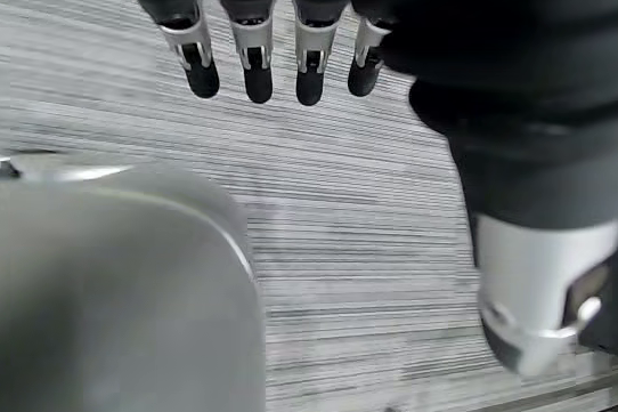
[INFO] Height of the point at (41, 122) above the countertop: 0.0 inches
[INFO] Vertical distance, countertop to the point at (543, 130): 24.1 inches
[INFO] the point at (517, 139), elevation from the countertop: 23.9 inches
